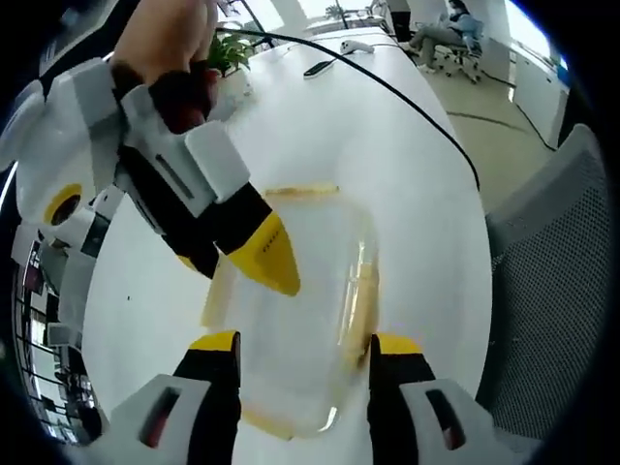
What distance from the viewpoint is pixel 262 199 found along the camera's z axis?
0.304 feet

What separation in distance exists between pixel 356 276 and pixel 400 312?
5.6 centimetres

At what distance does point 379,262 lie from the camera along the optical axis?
19.0 cm

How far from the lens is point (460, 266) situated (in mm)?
156

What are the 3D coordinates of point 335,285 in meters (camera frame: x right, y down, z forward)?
(0.026, 0.045, 0.195)

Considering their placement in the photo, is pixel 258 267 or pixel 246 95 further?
pixel 246 95

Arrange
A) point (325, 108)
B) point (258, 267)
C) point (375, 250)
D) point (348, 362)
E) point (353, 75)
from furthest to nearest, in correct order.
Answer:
1. point (353, 75)
2. point (325, 108)
3. point (375, 250)
4. point (348, 362)
5. point (258, 267)

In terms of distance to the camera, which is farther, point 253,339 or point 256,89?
point 256,89

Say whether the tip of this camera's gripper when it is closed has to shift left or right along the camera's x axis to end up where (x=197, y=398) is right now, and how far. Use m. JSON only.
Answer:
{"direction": "left", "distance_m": 0.034}

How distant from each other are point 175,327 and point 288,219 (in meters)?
0.238

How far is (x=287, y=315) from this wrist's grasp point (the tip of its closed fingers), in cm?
8.1

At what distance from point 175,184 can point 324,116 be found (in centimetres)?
34.0

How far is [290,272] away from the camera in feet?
0.360

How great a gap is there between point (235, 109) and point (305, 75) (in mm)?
238

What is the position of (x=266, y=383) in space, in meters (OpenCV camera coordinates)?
(-0.043, 0.149, 0.171)

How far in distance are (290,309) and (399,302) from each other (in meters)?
0.107

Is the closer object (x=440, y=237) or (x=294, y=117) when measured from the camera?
(x=440, y=237)

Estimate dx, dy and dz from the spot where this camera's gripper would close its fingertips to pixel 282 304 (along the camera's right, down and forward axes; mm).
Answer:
(-24, 18, 81)

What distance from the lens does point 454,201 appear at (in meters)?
0.183

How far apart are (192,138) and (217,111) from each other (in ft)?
1.878

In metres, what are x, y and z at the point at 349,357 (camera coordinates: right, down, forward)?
(0.037, 0.107, 0.160)

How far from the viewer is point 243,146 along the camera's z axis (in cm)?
38.0

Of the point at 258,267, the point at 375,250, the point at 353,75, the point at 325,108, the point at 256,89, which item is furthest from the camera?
the point at 256,89

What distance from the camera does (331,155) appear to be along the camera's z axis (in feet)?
0.904

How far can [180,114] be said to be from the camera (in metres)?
0.067

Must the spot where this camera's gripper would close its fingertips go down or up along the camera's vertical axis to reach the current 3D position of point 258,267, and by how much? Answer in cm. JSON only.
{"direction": "up", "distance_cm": 3.7}

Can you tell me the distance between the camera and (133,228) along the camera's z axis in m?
0.479
